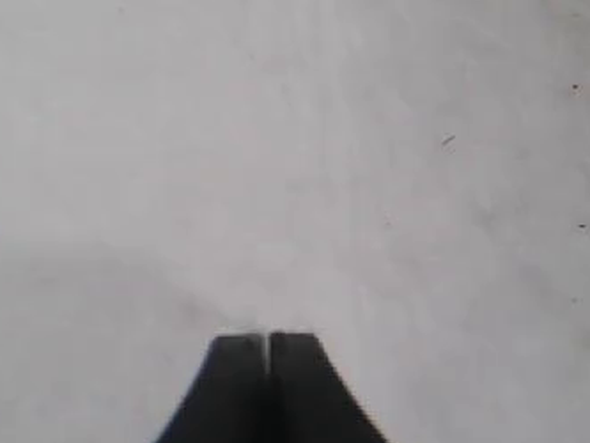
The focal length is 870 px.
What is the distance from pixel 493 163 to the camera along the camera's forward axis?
26.2 cm

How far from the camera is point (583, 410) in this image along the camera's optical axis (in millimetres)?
232

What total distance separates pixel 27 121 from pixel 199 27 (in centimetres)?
6.0

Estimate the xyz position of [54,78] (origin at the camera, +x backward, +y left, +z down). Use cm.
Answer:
(-22.1, 6.2, -3.7)

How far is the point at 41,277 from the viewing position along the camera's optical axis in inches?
7.72

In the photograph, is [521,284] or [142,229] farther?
[521,284]

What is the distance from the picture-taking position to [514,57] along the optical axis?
28.8 centimetres

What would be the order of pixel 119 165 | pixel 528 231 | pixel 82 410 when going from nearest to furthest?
pixel 82 410, pixel 119 165, pixel 528 231

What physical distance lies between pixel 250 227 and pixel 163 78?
4.8 cm

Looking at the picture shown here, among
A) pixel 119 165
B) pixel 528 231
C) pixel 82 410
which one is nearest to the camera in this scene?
pixel 82 410

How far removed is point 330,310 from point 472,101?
0.299ft

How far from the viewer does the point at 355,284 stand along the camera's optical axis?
0.225 m

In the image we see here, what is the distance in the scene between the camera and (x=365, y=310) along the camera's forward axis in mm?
222

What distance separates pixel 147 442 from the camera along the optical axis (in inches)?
7.42

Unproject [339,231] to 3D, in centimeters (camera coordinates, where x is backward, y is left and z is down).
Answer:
(-23.1, -1.2, 0.2)

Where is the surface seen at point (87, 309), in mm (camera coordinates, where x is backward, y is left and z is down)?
(-197, 47, 20)

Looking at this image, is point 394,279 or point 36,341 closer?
point 36,341

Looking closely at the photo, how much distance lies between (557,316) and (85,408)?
0.129m

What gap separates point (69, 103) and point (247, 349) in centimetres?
12.9

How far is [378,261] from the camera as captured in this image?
0.756ft

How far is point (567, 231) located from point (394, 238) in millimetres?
58

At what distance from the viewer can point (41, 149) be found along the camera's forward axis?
21.1cm

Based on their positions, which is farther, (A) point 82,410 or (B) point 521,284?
(B) point 521,284
